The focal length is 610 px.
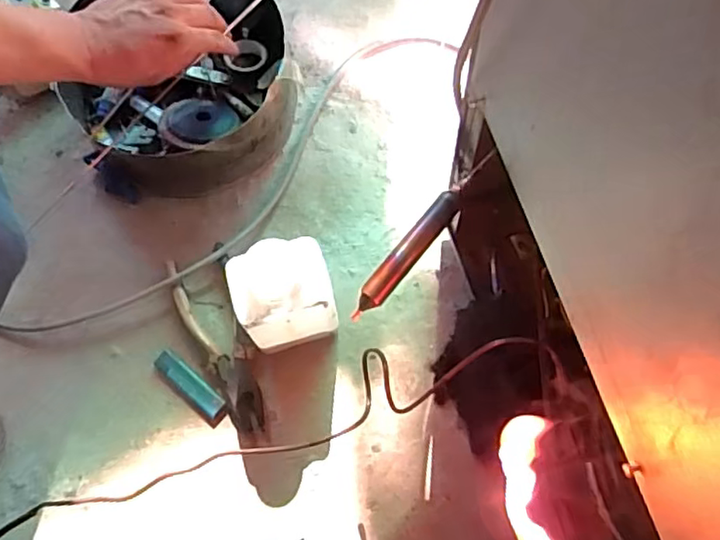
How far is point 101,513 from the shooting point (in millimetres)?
562

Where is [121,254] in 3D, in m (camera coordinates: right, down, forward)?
(-0.257, -0.017, 0.651)

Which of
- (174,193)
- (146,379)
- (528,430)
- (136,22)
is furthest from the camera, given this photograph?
(174,193)

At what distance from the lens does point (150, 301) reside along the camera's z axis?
610 mm

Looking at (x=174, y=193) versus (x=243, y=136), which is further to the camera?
(x=174, y=193)

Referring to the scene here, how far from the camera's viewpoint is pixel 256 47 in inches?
26.00

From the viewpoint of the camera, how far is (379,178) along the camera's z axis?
667 mm

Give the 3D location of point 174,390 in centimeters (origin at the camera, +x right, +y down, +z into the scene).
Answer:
(-18.0, 11.7, 58.6)

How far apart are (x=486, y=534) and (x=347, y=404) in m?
0.168

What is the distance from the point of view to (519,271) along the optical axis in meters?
0.586

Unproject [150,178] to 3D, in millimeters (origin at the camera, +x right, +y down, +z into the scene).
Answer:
(-228, -100, 659)

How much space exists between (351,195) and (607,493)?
37.7 centimetres

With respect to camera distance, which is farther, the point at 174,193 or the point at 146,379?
the point at 174,193

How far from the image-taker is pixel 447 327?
0.599 meters

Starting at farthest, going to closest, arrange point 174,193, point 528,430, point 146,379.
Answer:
1. point 174,193
2. point 146,379
3. point 528,430

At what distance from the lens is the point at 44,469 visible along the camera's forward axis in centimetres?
57.4

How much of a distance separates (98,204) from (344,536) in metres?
0.429

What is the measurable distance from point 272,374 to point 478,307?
0.210 m

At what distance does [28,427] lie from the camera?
0.595m

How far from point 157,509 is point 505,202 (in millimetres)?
457

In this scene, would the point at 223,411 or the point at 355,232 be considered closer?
the point at 223,411

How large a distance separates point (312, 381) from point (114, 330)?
0.207 meters

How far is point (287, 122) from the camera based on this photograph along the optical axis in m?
0.681
